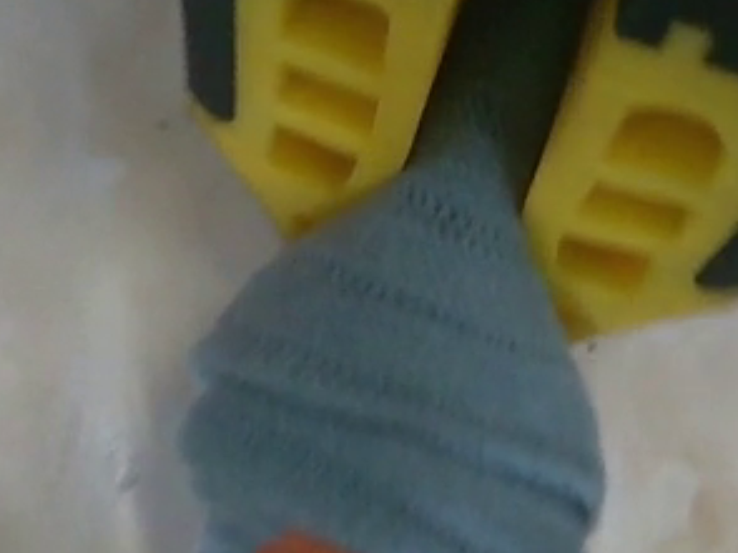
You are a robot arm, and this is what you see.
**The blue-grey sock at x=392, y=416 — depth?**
around 10.3 centimetres

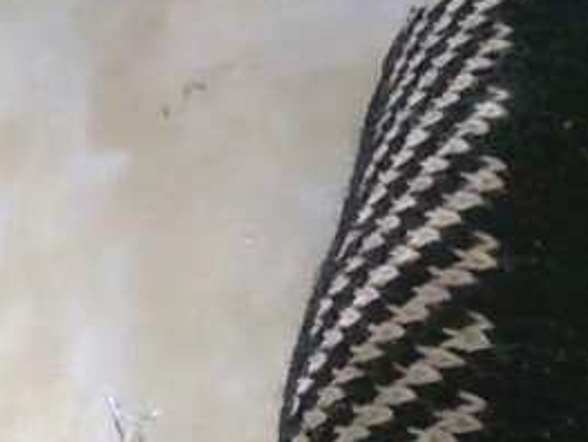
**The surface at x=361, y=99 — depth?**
around 14.6 centimetres

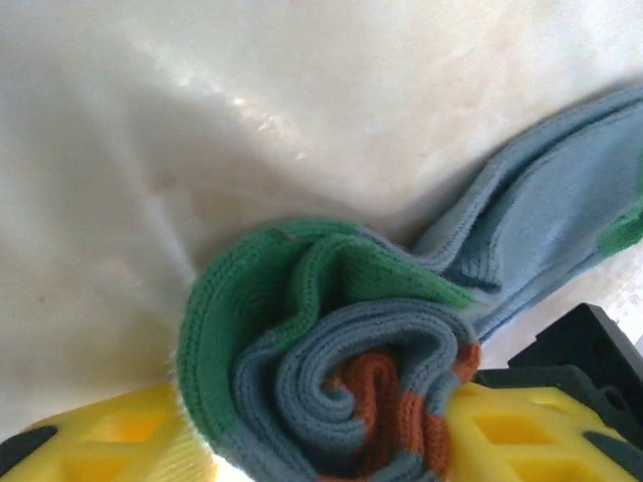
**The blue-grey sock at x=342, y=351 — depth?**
around 7.0 centimetres

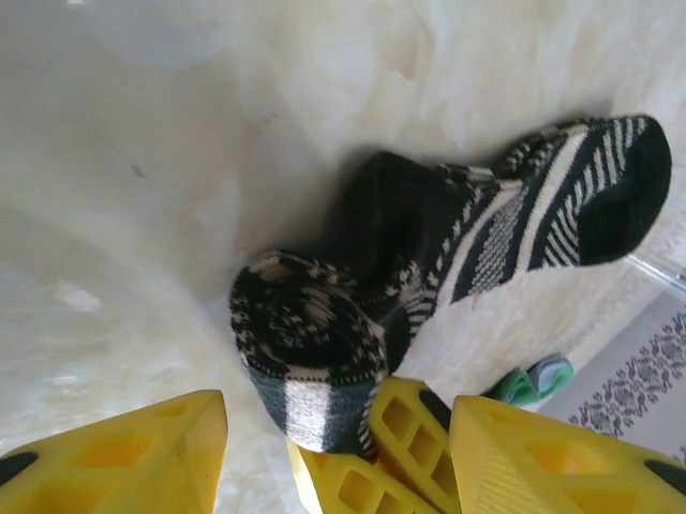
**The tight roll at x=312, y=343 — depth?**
around 10.4 centimetres

